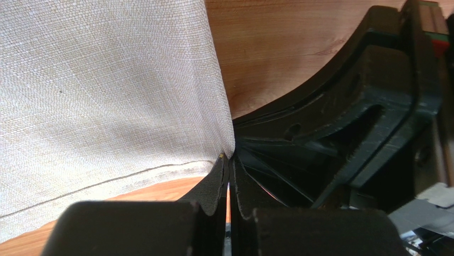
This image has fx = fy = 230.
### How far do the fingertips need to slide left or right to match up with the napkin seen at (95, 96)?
Left by 73 millimetres

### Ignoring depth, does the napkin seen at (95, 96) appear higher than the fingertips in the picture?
Yes

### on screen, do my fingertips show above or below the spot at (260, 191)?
Above

